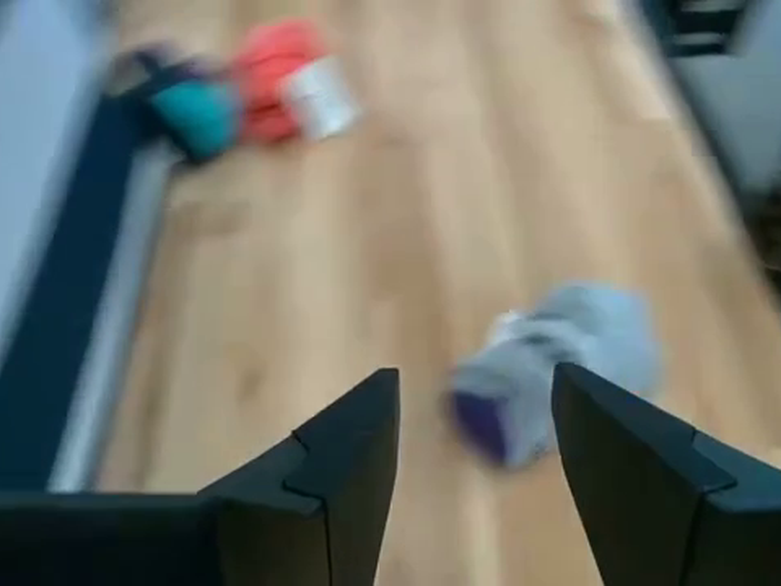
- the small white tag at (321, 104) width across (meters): 0.046
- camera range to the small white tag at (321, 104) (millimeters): 396
